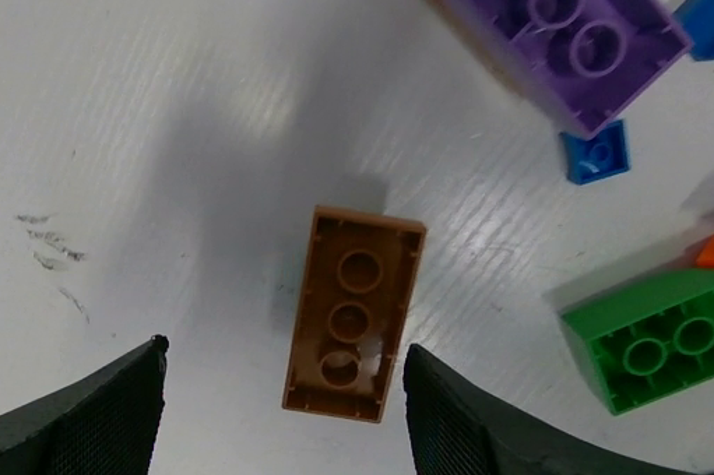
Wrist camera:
**Question:** Compared with the green brick at [671, 333], does the purple brick at [572, 20] have more room between it and the photo's top edge?
**Answer:** no

**Question:** Would a small pan to the left move the green brick at [671, 333] closer to the edge of the picture?
**Answer:** yes

